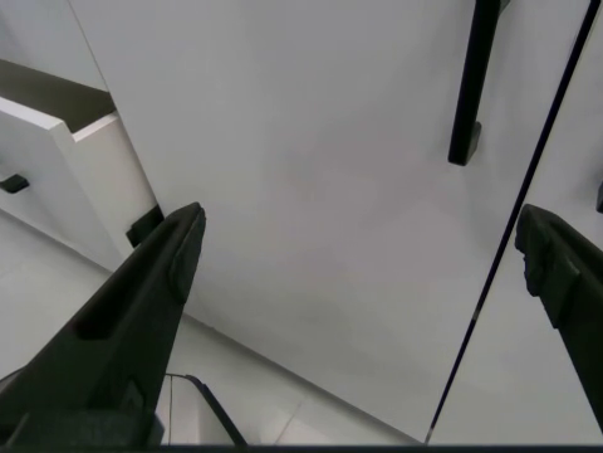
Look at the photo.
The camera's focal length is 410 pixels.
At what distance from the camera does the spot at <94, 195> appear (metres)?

0.476

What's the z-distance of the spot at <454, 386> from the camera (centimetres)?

40.4

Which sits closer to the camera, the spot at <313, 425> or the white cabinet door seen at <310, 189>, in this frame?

white cabinet door seen at <310, 189>

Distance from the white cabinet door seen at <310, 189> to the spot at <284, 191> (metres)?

0.032

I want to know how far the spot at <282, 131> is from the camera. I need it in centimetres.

31.3

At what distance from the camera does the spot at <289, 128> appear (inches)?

12.1

